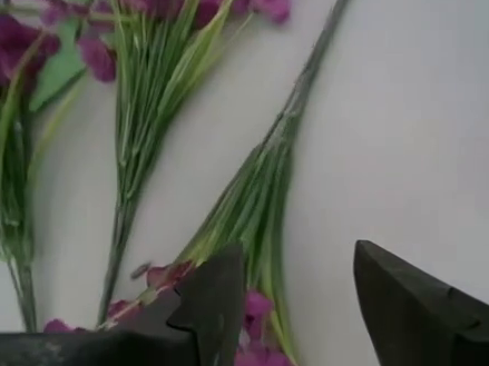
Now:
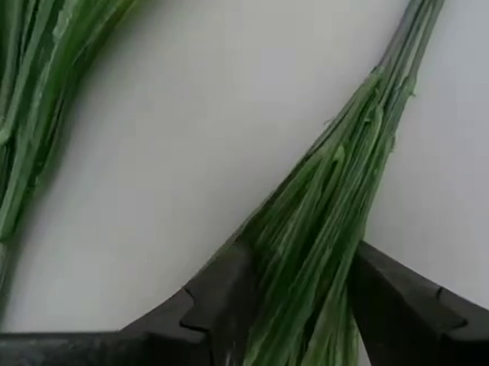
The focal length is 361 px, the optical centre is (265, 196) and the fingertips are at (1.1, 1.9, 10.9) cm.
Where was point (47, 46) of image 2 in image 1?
[154, 115]
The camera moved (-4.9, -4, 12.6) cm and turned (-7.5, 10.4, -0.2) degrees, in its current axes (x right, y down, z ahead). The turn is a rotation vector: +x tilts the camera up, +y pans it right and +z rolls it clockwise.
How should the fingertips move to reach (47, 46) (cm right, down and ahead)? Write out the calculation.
In image 1: (154, 115)
Lens distortion: too large to triangulate
Estimated depth ~ 9.6 cm
Right of the camera = (x - centre x) * depth / focal length = (47 - 265) * 9.6 / 361 = -5.8 cm
Down from the camera = (y - centre y) * depth / focal length = (46 - 196) * 9.6 / 361 = -4.0 cm
From the fingertips = (right, down, depth) - fingertips = (-5.8, -4.0, 9.6) - (1.1, 1.9, 10.9) = (-6.9, -5.9, -1.3) cm
Between the fingers? no
